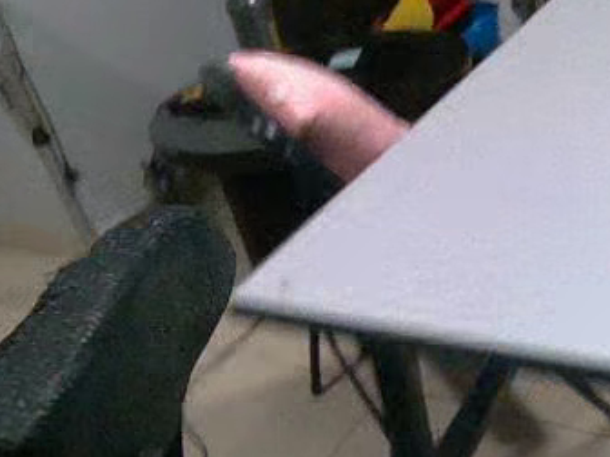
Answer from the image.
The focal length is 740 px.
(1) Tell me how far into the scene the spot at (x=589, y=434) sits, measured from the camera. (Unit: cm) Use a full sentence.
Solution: Looking through the camera, the spot at (x=589, y=434) is about 104.2 cm away.
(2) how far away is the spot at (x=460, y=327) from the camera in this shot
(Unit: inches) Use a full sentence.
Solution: The camera sees the spot at (x=460, y=327) at a depth of 15.0 in.
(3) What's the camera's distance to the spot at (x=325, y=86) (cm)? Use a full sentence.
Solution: The spot at (x=325, y=86) has a depth from the camera of 88.2 cm.
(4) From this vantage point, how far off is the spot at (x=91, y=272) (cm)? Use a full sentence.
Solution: The estimated depth of the spot at (x=91, y=272) from the camera is 7.9 cm.
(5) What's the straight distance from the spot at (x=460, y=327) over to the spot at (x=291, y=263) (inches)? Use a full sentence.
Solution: Measured point to point, the spot at (x=460, y=327) and the spot at (x=291, y=263) are 5.7 in apart.
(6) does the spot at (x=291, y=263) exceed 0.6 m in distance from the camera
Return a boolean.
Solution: false
